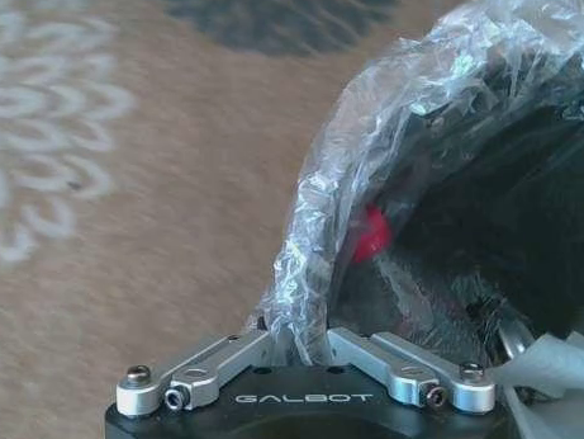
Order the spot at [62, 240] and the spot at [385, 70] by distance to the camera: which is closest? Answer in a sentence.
For the spot at [62, 240] versus the spot at [385, 70], closer to the camera is the spot at [385, 70].
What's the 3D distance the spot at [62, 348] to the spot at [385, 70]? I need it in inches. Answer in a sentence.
Measured point to point, the spot at [62, 348] and the spot at [385, 70] are 15.3 inches apart.
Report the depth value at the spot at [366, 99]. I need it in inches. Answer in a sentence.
The depth at the spot at [366, 99] is 6.6 inches.
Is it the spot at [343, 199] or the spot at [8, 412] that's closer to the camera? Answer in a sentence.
In the depth comparison of the spot at [343, 199] and the spot at [8, 412], the closer one is the spot at [343, 199].
